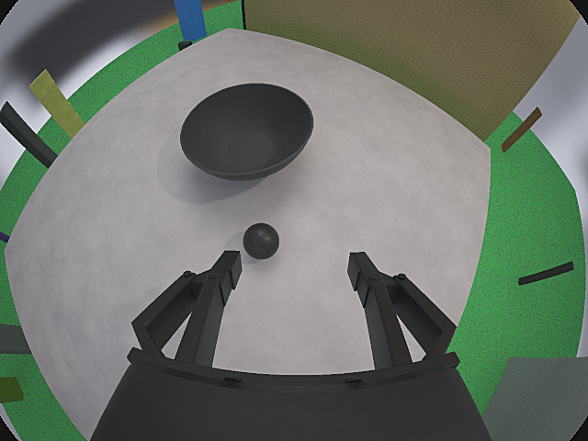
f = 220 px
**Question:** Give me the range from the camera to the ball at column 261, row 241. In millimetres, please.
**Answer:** 231 millimetres, roughly.

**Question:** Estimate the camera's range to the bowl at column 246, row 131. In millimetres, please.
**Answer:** 336 millimetres or so.

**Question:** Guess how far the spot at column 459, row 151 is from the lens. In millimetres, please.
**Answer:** That's 364 millimetres.

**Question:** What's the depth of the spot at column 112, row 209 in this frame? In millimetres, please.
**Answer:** Estimated at 279 millimetres.

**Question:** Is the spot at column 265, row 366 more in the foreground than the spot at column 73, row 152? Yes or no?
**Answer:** Yes

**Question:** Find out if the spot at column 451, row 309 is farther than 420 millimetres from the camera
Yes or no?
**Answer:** No

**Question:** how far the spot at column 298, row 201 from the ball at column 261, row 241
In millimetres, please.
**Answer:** They're about 91 millimetres apart.

